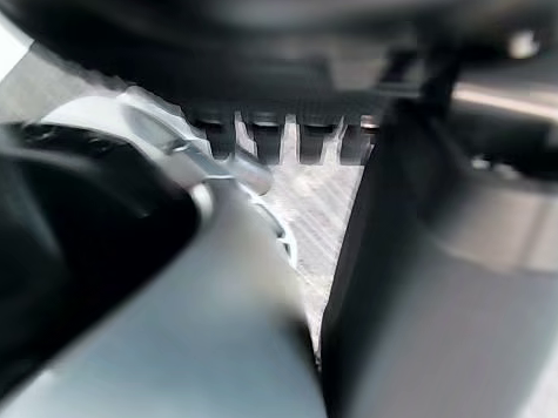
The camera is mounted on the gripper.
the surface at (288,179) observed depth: 0.617 metres.
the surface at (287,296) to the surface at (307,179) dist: 0.545 metres.
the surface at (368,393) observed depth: 0.062 metres.
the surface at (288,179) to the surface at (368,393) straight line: 0.562 metres.
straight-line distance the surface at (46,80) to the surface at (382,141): 0.709 metres.
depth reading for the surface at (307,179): 0.617 metres.
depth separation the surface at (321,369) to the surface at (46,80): 0.524 metres.
